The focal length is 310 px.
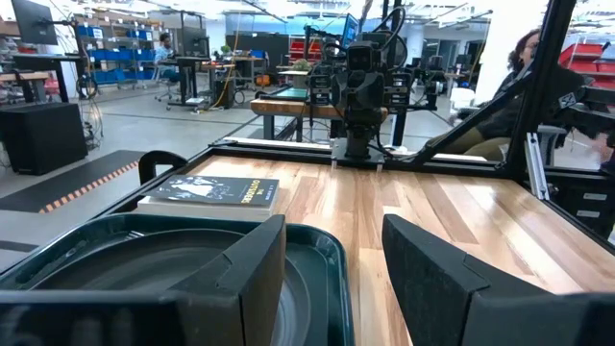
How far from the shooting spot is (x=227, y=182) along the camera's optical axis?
603 mm

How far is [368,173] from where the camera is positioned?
0.731 m

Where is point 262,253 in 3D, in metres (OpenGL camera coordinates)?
(-0.011, -0.018, -0.074)

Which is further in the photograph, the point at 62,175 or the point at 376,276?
the point at 62,175

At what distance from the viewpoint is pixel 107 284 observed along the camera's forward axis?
1.081 feet

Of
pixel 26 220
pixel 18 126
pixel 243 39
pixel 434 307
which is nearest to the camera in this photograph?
pixel 434 307

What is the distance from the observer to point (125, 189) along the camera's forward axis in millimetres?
2720

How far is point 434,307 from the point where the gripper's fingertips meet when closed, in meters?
0.044

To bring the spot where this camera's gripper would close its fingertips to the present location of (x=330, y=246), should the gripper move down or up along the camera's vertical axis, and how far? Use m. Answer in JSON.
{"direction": "down", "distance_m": 0.073}

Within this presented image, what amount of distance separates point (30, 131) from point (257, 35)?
12.119ft

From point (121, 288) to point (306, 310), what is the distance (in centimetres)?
19.9

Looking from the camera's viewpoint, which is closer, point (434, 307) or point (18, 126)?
point (434, 307)

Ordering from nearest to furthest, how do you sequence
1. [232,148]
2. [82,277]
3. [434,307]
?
[434,307] → [82,277] → [232,148]

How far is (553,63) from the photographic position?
62.3cm

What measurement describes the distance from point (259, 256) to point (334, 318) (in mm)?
272

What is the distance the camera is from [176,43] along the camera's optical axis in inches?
222.80

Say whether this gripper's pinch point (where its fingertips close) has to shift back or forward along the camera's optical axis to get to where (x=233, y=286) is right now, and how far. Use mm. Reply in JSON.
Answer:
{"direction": "back", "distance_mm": 50}

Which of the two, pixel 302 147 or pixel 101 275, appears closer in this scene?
pixel 101 275

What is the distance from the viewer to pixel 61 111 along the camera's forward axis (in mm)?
3099

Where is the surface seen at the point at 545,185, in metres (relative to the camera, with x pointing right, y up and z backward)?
(0.495, -0.020, -0.647)

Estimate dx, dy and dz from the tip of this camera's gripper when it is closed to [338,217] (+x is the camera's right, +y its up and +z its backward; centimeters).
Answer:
(3.9, -5.2, -41.6)

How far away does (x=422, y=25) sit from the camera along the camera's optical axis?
491.2 centimetres

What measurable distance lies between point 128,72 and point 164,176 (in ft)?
20.061

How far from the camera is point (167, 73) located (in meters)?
5.792

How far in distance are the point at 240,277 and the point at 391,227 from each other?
52 mm

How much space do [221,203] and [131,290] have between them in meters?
0.199

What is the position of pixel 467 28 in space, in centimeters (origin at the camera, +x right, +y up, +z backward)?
(247.0, 230.7, -482.5)
